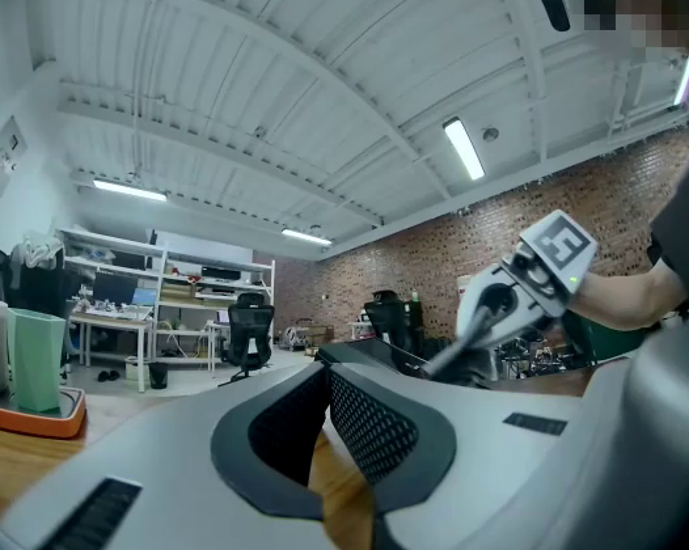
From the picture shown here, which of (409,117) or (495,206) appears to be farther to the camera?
(495,206)

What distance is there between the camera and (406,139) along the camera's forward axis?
2.113 m

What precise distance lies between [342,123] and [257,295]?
86.48 inches

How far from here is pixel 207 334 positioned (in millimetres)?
2610

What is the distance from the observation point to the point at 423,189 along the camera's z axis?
3.281 metres

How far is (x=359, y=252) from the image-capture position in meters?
4.822

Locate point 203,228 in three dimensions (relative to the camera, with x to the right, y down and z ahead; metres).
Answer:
(-3.036, -0.989, 3.614)

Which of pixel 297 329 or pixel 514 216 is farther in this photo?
pixel 297 329

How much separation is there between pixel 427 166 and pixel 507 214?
1.609m

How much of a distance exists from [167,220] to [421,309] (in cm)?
541.1

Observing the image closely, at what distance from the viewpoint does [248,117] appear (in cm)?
165.4

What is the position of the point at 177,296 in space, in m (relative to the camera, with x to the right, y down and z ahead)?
(-2.515, 0.356, 2.420)

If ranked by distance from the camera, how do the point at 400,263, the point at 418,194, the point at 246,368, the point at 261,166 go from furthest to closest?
the point at 400,263 → the point at 418,194 → the point at 261,166 → the point at 246,368

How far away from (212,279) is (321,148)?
265.6 centimetres

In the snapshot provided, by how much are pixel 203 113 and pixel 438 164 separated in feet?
10.441

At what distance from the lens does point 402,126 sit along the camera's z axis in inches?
78.30

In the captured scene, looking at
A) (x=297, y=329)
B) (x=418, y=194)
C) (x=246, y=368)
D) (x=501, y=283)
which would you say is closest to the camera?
(x=501, y=283)

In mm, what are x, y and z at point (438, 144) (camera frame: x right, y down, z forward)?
(1296, -1754, 2250)

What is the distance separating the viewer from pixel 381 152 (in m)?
2.419

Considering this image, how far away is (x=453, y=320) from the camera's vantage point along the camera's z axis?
3.169 meters

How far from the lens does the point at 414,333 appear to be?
2.991 metres

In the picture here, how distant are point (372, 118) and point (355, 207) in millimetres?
2042

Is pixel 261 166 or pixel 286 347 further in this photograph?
pixel 286 347
